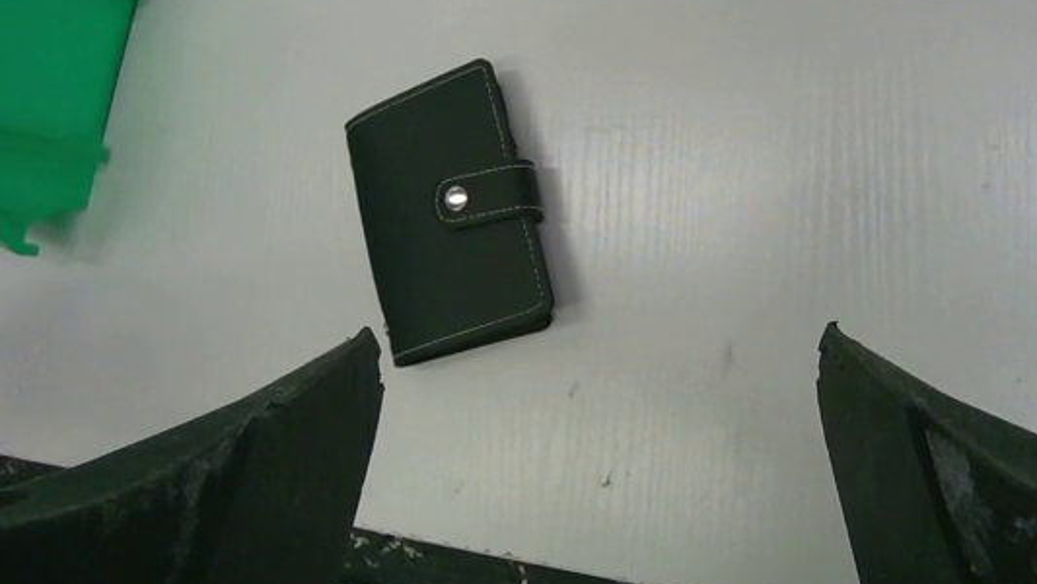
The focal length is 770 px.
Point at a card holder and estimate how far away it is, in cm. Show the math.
Position in the image: (448, 193)
Edges: (420, 84), (483, 343)
Span in the image = √((483 − 420)² + (343 − 84)²) = 267 px
Actual span ≈ 10.7 cm
Distance = focal length × actual span ÷ span in the image = 770 × 10.7 ÷ 267 = 30.9 cm
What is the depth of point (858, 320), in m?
0.252
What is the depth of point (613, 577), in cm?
28.0
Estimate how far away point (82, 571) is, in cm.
6.8
